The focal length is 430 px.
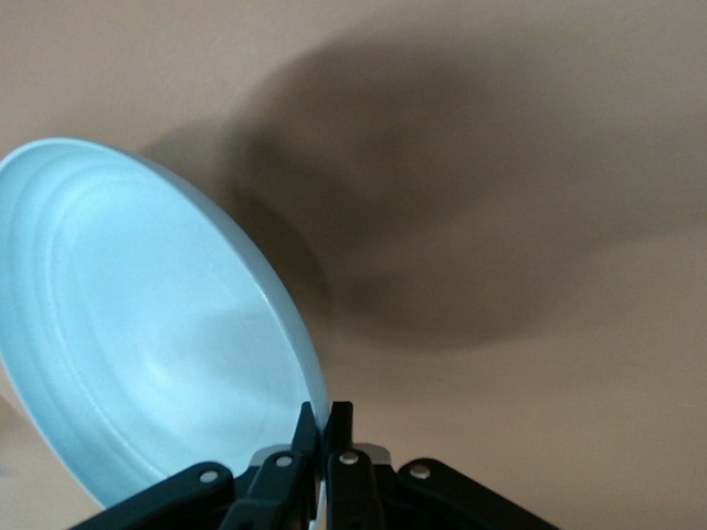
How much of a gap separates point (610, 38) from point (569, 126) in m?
0.035

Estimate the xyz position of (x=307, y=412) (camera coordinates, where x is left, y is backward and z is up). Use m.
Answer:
(0.017, -0.148, -0.050)

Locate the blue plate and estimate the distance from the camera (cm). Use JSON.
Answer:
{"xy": [143, 331], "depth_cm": 23.1}

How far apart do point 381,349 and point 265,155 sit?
0.139 m

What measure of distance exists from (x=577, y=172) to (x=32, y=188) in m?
0.247

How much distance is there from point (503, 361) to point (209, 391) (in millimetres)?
167

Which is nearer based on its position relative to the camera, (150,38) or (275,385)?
(275,385)

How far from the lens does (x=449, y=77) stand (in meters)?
0.192

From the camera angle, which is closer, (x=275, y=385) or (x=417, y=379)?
(x=275, y=385)

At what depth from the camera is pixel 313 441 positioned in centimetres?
13.1

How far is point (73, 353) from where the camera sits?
0.241 metres

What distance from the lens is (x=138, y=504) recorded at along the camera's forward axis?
9.8 cm

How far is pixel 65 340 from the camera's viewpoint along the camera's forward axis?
23.9 centimetres

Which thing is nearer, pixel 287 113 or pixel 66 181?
pixel 66 181

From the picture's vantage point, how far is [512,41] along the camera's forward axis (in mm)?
178

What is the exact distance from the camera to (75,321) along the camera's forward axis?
0.778 feet

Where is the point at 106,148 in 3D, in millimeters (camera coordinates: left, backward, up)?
(94, -160, 45)

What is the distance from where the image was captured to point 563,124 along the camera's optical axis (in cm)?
18.5
